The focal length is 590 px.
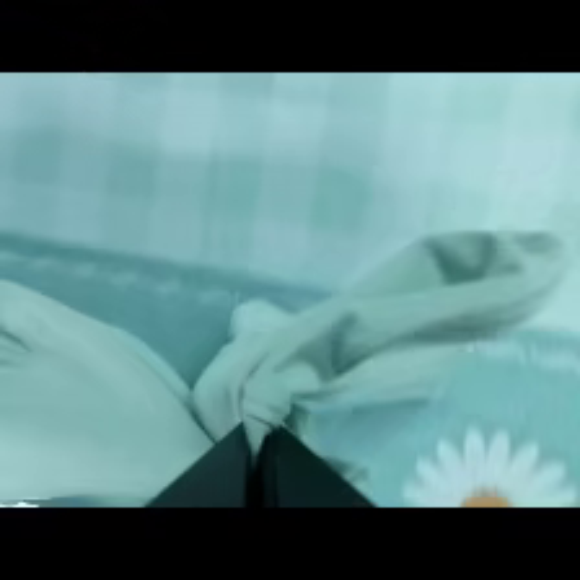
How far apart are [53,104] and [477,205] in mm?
332

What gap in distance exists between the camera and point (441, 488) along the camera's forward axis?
0.44m

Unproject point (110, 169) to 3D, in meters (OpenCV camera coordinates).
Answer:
(-0.112, -0.120, 0.467)

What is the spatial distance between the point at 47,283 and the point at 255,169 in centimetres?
19.7

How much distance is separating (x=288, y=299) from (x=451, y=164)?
150mm

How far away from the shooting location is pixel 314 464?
0.510 feet

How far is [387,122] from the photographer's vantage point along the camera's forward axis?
42.0 cm

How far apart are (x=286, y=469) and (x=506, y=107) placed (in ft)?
1.15

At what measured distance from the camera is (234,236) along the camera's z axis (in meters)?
0.45

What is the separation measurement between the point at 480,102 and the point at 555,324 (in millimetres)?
163

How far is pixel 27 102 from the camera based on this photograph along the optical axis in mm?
474

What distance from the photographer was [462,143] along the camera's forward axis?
0.41 meters

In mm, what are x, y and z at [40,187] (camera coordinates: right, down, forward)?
(-172, -109, 483)

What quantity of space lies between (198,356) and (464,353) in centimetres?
20.1

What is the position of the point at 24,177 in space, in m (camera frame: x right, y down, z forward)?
(-0.185, -0.118, 0.484)

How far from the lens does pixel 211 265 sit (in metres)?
0.46

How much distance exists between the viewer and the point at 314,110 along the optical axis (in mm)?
429

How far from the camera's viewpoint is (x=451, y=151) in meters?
0.41
